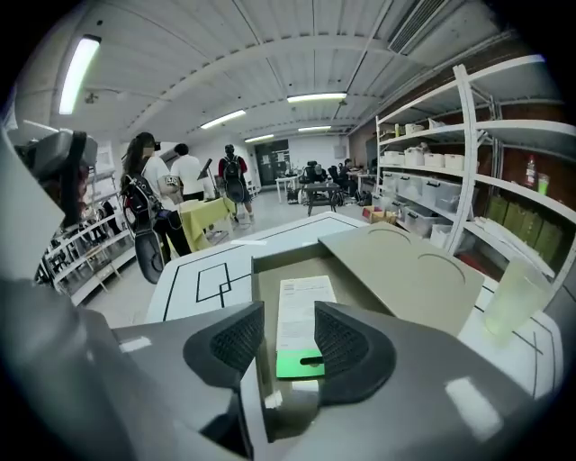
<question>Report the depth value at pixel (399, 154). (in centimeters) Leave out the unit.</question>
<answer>160.4</answer>
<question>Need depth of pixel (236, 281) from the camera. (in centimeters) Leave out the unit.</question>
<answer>24.7</answer>
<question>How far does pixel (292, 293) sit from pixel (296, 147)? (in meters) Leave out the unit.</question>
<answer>5.959</answer>
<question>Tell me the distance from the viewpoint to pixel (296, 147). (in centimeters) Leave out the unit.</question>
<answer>493.3</answer>
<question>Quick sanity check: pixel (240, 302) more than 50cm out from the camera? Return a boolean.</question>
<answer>False</answer>
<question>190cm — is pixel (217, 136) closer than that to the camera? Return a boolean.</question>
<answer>False</answer>
